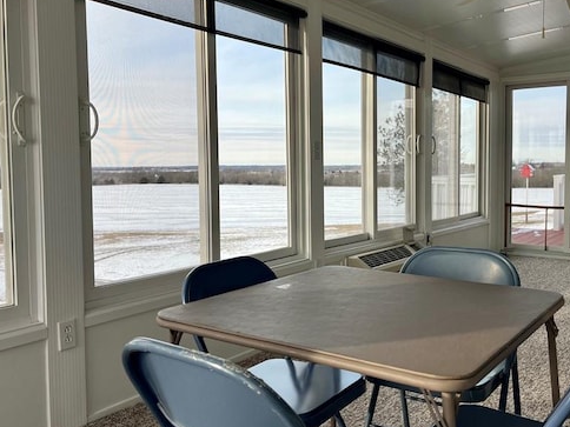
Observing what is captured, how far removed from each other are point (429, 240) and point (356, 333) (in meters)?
3.99

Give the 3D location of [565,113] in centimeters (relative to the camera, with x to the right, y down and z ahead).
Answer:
(347, -123, 611)

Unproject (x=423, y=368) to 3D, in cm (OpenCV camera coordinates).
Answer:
(29, 33, 109)

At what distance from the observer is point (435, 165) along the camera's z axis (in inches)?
215

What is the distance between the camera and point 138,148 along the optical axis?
108 inches

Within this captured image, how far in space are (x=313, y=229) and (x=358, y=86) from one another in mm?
1414

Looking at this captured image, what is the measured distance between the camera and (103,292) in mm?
2611

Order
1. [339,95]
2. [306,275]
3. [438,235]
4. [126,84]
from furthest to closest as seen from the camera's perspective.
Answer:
[438,235] → [339,95] → [126,84] → [306,275]

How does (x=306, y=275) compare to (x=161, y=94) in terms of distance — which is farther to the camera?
(x=161, y=94)

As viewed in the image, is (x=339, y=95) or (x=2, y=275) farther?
(x=339, y=95)

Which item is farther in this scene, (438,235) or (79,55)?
(438,235)

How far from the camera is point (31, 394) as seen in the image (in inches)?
90.4

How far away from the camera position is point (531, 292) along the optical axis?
1701 mm

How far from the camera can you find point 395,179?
4.84 meters

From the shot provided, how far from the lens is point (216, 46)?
3.09 metres

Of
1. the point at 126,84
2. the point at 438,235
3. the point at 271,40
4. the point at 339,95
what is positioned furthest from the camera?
the point at 438,235

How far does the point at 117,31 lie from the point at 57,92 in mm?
506

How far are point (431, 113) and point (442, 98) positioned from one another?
19.6 inches

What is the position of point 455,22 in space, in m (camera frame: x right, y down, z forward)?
(1.57, -1.75, 4.58)

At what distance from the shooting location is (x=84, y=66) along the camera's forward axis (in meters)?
2.48

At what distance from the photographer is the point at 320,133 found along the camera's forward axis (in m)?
3.79

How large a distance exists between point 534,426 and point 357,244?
290 cm

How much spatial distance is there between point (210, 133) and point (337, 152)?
4.43ft
